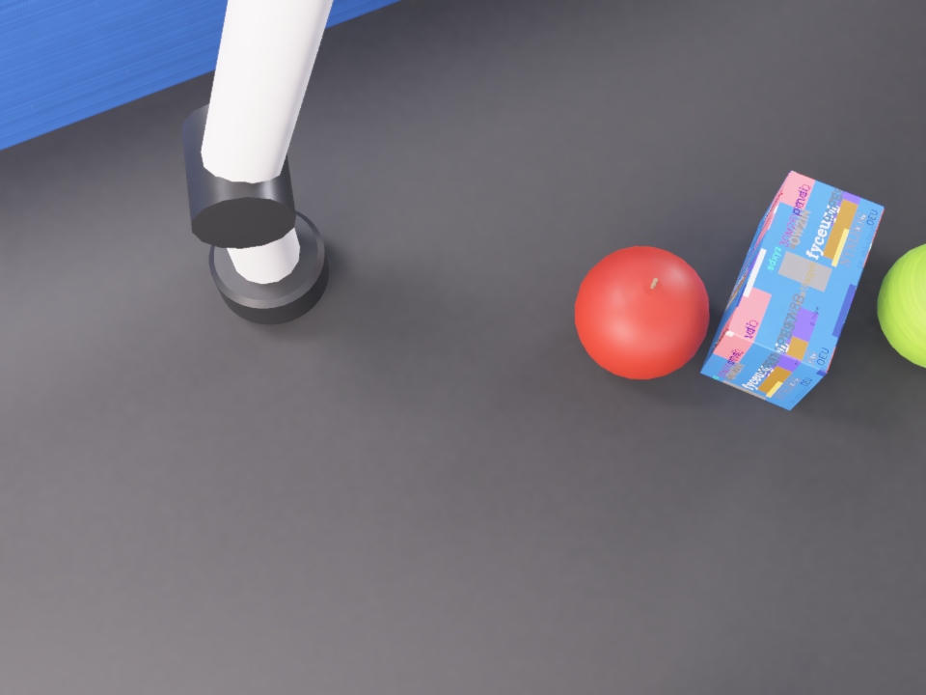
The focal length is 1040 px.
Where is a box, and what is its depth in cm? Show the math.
Position in the image: (794, 291)
Opposite edges: (754, 395), (836, 188)
Apparent size = √((836 - 754)² + (395 - 188)²) = 223 px
Actual size ≈ 14.0 cm
Distance from the camera = focal length × actual size / apparent size = 1040 × 14.0 / 223 = 65.3 cm
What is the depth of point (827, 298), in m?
0.63
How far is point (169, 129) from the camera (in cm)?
75.0
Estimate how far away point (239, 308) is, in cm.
67.6
